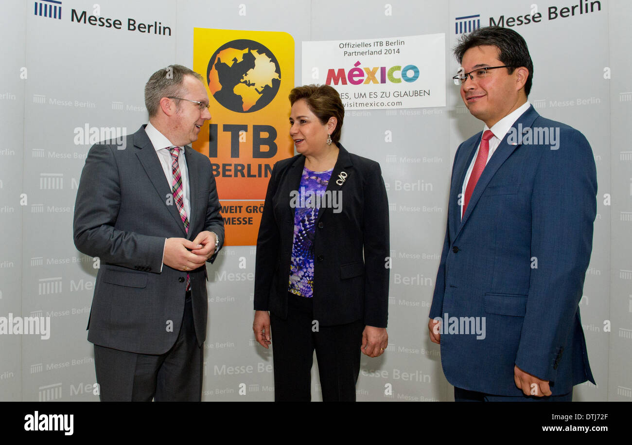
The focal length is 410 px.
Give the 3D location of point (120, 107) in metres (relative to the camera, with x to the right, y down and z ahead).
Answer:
(-1.43, -0.84, 3.03)

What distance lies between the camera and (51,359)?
2.79 m

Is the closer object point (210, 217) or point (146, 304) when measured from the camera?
point (146, 304)

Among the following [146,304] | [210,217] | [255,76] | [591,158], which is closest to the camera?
[591,158]

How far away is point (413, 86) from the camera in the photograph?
3252 millimetres

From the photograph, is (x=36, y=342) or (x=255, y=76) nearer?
(x=36, y=342)

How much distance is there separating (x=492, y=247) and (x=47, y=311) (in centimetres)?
279

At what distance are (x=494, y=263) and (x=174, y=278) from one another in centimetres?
142

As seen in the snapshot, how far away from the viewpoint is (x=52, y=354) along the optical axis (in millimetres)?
2797

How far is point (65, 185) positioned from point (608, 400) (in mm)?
3845

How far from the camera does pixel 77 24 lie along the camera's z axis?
2.84 meters

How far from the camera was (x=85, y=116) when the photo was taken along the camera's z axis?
9.47 ft

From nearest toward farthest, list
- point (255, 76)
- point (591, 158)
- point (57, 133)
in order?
point (591, 158) < point (57, 133) < point (255, 76)

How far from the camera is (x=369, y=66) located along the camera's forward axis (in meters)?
3.32

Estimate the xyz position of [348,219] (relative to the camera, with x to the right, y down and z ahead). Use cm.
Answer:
(18, -2, 228)

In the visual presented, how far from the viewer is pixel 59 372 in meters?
2.82

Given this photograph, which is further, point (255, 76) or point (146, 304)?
point (255, 76)

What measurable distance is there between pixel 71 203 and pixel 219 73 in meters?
1.46

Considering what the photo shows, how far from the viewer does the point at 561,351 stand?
1464mm

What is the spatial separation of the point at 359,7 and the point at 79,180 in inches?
98.5

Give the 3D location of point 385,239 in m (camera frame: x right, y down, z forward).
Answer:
(0.39, 0.10, 2.32)

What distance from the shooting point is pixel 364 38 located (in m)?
3.32

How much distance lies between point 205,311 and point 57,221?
1.43 m
